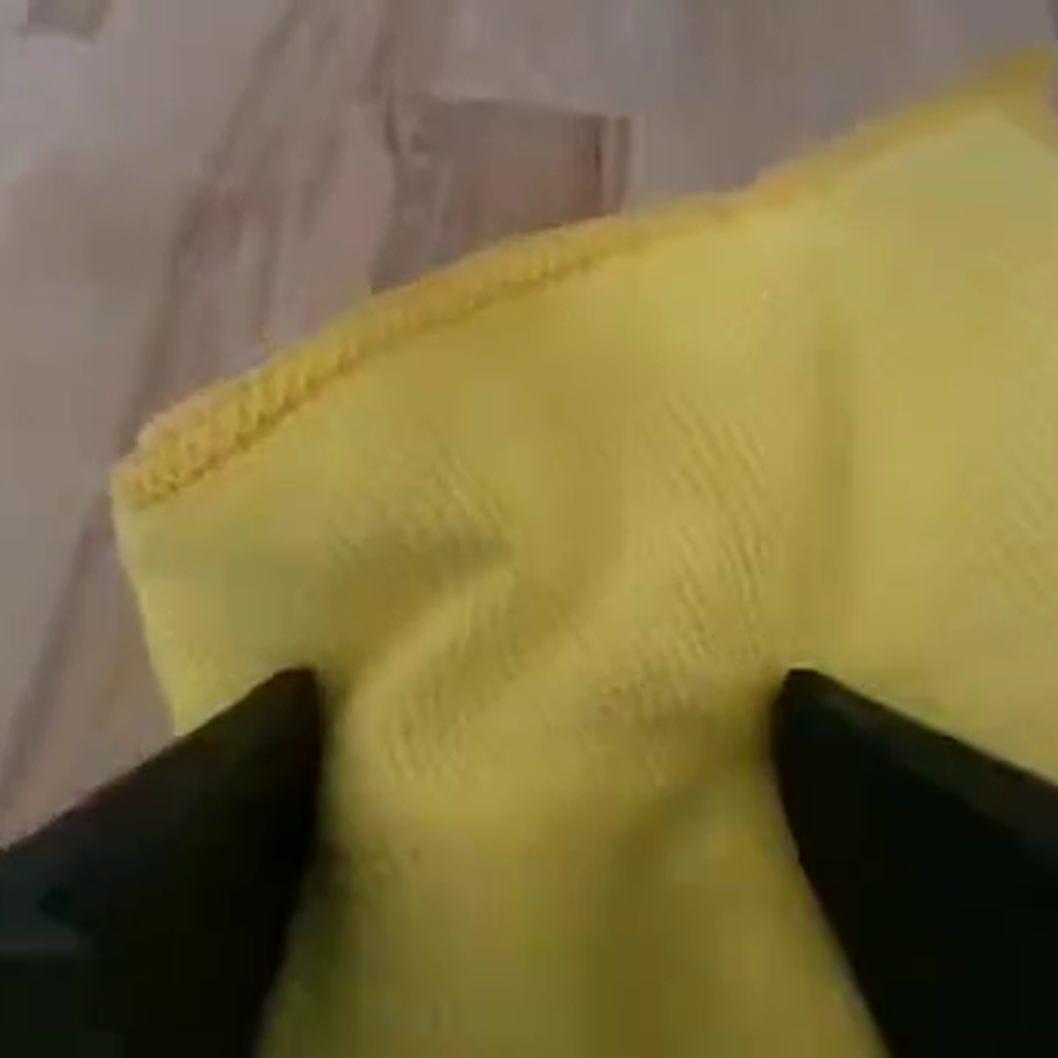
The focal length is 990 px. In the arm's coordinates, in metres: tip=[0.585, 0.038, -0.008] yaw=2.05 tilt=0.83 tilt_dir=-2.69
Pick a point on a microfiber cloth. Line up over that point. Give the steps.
Microfiber cloth: pixel (903, 424)
Going straight down, the gripper lands at: (559, 723)
Gap right in the image ≈ 0.040 m
Gap up in the image ≈ 0.032 m
Image right, in the arm's axes = (cos(yaw), sin(yaw)) = (cos(2.05), sin(2.05)) = (-0.461, 0.887)
Image up, in the arm's axes = (-sin(yaw), cos(yaw)) = (-0.887, -0.461)
Move = gap right × image right + gap up × image up = 0.040 × (-0.461, 0.887) + 0.032 × (-0.887, -0.461) = (-0.047, 0.021) m
Target = tip + move = (0.585, 0.038) + (-0.047, 0.021) = (0.538, 0.059) m
Length of the move = √((-0.047)² + 0.021²) = 0.051 m
Already lined up (within 0.02 m)? 0.051 ≥ 0.02, so no
